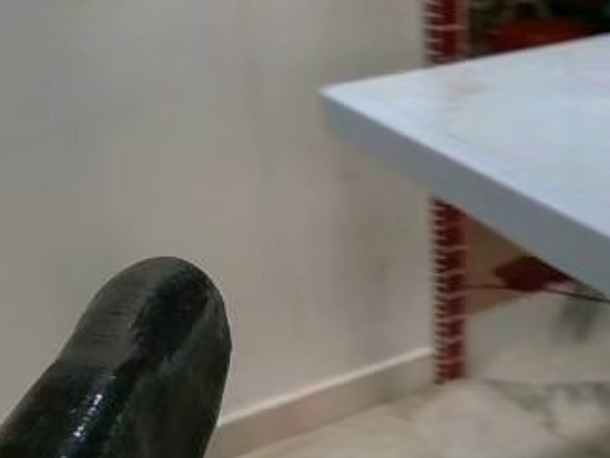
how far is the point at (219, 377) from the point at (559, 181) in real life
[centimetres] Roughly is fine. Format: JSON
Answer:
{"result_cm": 48}
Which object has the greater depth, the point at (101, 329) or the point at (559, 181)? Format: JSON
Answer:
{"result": "point at (559, 181)"}
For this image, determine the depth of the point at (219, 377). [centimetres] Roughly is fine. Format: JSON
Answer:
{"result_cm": 10}
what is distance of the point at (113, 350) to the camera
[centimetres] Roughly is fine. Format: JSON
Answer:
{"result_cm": 8}
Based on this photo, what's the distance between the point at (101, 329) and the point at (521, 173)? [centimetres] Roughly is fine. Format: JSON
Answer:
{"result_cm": 51}
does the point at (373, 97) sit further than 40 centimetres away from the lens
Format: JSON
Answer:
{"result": true}
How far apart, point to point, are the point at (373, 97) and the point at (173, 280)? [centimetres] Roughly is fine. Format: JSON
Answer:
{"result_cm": 74}
